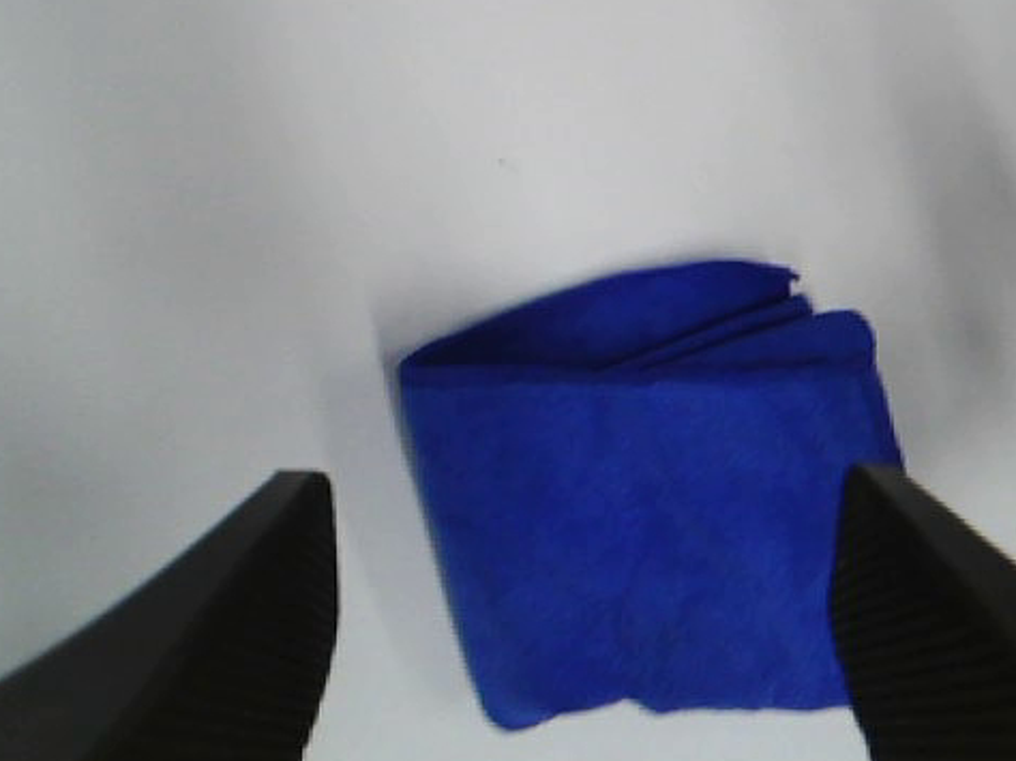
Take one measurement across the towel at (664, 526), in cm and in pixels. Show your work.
True size ≈ 14.2 cm
Endpoints: (627, 273), (691, 708)
Size in the image = √((691 − 627)² + (708 − 273)²) = 440 px
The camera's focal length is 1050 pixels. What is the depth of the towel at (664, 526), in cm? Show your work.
Depth = focal length × true size ÷ size in the image = 1050 × 14.2 ÷ 440 = 33.9 cm
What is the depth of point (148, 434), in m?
0.308
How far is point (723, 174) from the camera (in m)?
0.401
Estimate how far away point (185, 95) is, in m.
0.328
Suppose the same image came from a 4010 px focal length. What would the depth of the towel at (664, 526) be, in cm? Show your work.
Depth = focal length × true size ÷ size in the image = 4010 × 14.2 ÷ 440 = 129.4 cm
